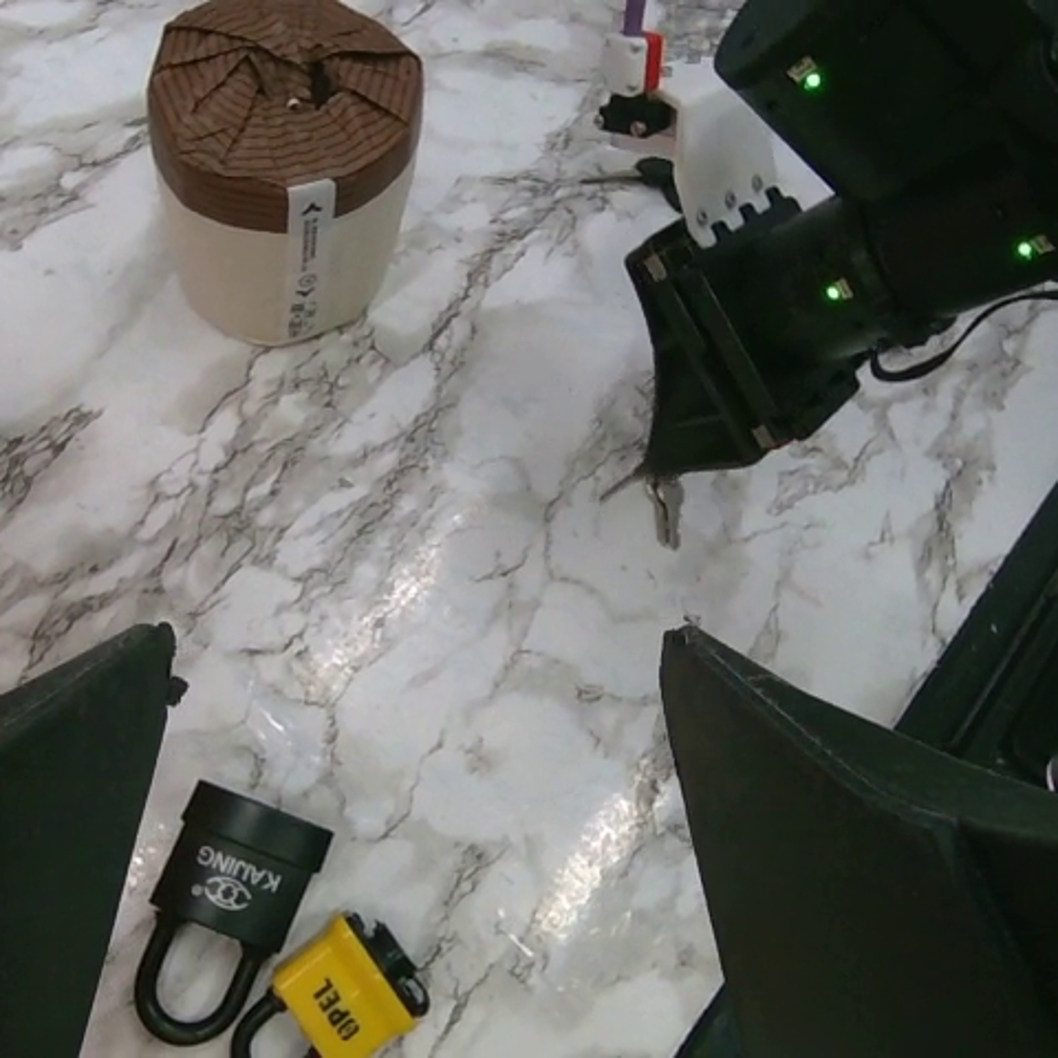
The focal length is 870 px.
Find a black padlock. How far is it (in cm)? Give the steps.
Location: (241, 865)
Edges: (152, 898), (279, 948)
Size in pixels = √((279 - 152)² + (948 - 898)²) = 136 px
Actual size ≈ 5.0 cm
Depth = focal length · actual size / size in pixels = 870 · 5.0 / 136 = 32.0 cm
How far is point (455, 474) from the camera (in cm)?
42.7
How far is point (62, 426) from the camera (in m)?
0.39
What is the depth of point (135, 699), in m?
0.13
